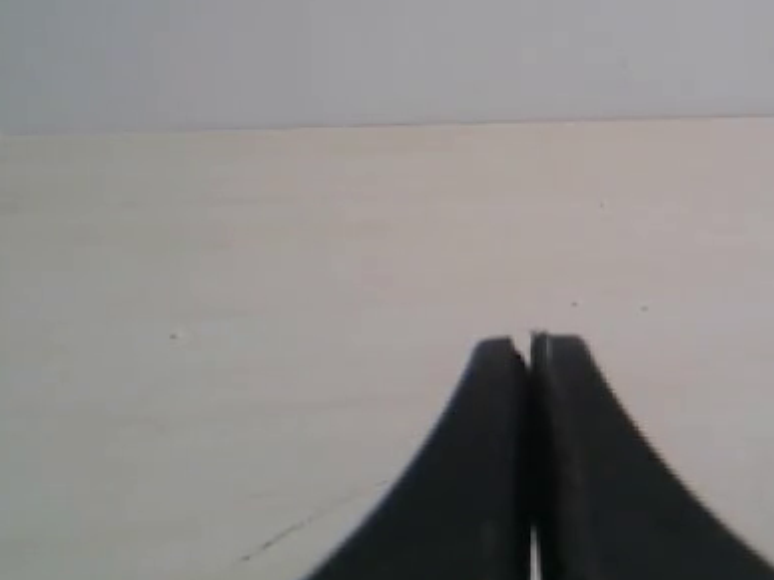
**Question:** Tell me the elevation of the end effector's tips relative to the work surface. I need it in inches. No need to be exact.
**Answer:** 9

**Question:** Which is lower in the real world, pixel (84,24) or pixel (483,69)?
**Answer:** pixel (483,69)

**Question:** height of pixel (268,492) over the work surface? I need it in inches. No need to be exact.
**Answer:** 0

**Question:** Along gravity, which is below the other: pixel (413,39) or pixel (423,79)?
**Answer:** pixel (423,79)

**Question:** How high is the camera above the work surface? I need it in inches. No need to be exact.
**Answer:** 12

